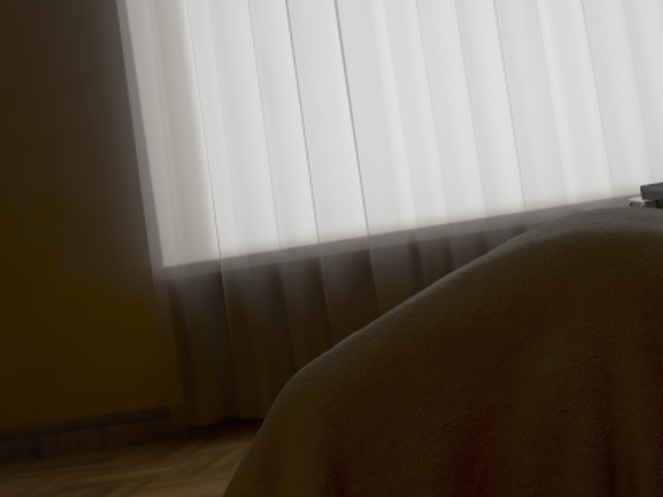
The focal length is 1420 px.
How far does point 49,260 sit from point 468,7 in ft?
4.62

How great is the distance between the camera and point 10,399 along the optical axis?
167 inches

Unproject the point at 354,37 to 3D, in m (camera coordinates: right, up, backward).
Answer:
(0.06, 0.57, -3.82)

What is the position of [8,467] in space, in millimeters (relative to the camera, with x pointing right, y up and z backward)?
(-885, -594, -4175)

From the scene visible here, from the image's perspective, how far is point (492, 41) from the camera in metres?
3.77

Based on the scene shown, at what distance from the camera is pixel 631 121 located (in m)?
3.70

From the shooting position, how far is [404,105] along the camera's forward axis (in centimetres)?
382

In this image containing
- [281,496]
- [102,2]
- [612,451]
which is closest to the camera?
[612,451]

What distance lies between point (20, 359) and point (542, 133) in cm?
164

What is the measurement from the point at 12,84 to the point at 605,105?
171 centimetres

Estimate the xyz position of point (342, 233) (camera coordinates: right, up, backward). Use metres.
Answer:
(0.03, 0.04, -3.90)

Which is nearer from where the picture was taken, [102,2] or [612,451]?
[612,451]

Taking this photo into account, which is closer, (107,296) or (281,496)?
(281,496)

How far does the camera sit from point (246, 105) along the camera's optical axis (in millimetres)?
3943

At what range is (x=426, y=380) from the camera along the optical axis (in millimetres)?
1971

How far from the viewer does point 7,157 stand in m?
4.20

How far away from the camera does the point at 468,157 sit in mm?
3809

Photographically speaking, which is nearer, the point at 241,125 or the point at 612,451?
the point at 612,451

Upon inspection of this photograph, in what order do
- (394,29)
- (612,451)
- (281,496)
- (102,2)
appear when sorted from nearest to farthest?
(612,451), (281,496), (394,29), (102,2)

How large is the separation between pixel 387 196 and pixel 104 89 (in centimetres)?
90

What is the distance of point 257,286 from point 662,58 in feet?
4.10

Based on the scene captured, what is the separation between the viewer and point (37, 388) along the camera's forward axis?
4227 mm

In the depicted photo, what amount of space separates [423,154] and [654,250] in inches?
76.9
